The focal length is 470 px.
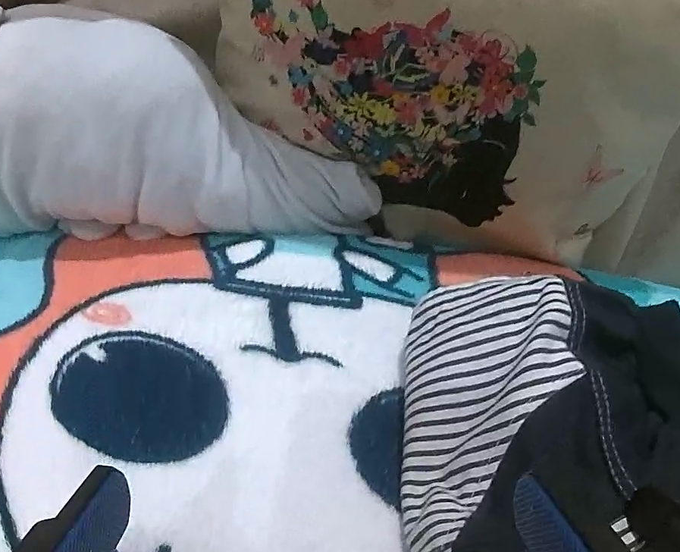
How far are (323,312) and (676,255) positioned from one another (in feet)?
1.179

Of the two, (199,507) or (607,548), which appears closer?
(607,548)

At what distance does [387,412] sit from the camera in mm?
221

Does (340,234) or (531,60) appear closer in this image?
(531,60)

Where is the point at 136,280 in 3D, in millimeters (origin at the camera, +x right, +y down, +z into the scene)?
(-141, 1, 302)

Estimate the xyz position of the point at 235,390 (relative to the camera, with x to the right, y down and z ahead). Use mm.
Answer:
(-53, 57, 226)

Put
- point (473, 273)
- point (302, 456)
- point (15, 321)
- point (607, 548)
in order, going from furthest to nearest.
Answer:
point (473, 273) > point (15, 321) > point (302, 456) > point (607, 548)

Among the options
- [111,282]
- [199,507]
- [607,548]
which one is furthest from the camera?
[111,282]

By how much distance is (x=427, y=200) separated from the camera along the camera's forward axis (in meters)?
0.329

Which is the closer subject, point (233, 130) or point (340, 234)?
point (233, 130)

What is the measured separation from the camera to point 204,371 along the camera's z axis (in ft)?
0.773

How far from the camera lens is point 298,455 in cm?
19.6

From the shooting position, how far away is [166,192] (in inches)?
12.09

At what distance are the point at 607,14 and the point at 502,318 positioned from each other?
197 millimetres

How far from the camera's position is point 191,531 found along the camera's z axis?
156 mm

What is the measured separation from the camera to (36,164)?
27.4cm

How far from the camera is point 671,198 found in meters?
0.356

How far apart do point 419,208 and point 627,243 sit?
22.2cm

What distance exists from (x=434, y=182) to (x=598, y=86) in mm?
132

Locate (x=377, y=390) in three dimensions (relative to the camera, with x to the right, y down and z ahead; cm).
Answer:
(1.9, 5.8, 23.3)

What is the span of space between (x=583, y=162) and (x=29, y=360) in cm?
37.6

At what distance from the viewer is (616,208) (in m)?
0.345

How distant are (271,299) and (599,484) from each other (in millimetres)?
214
